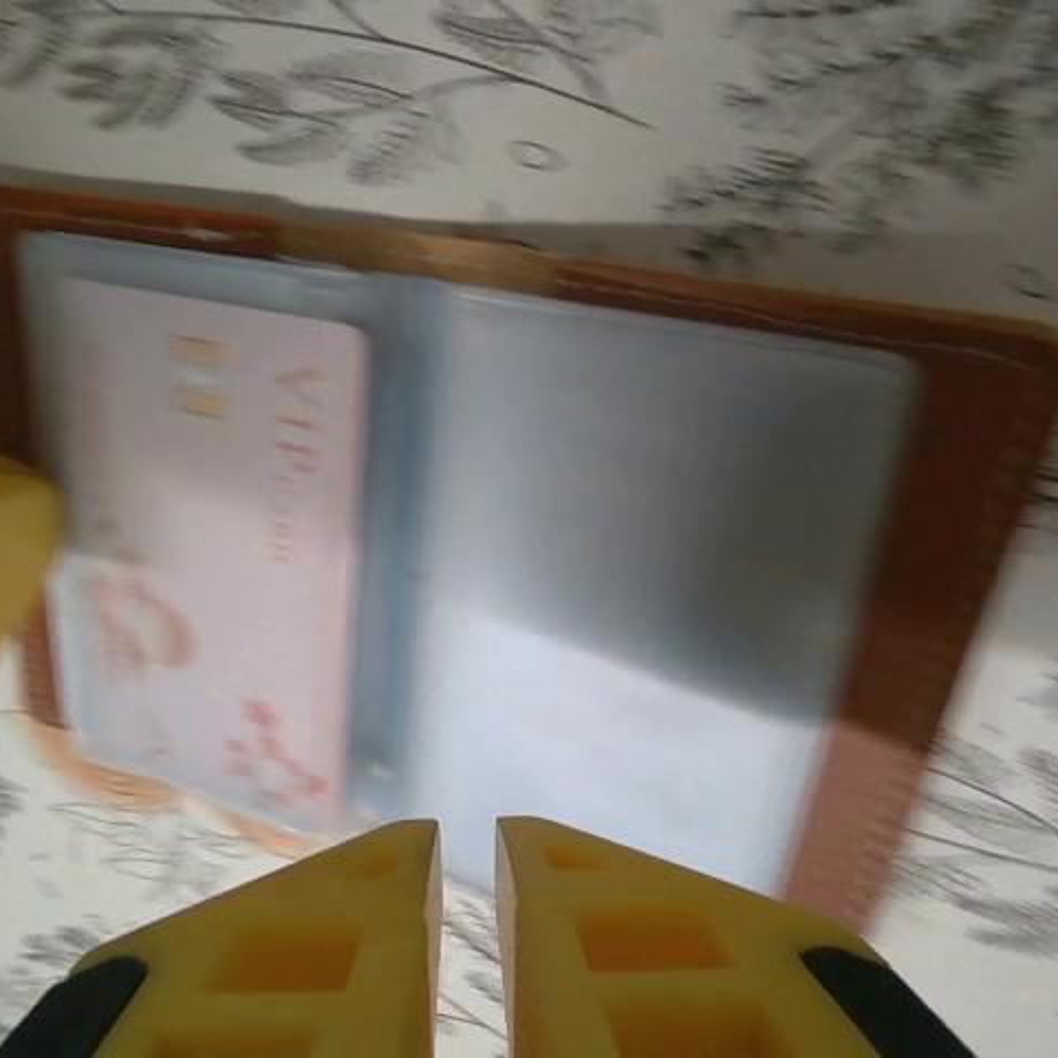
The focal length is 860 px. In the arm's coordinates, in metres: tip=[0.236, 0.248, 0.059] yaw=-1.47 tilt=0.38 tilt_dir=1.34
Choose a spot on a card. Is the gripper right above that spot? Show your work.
Card: pixel (210, 435)
Going straight down, the gripper lands at: (567, 671)
Offset right in the picture ≈ -0.056 m
Offset up in the picture ≈ 0.036 m
Picture right, in the arm's axes = (cos(yaw), sin(yaw)) = (cos(-1.47), sin(-1.47)) = (0.101, -0.995)
Picture up, in the arm's axes = (-sin(yaw), cos(yaw)) = (0.995, 0.101)
Move = offset right * picture right + offset up * picture up = -0.056 * (0.101, -0.995) + 0.036 * (0.995, 0.101) = (0.030, 0.059) m
Target = tip + move = (0.236, 0.248) + (0.030, 0.059) = (0.266, 0.307) m
Length of the move = sqrt(0.030^2 + 0.059^2) = 0.066 m
Lined up (within 0.02 m)? 0.066 >= 0.02, so no
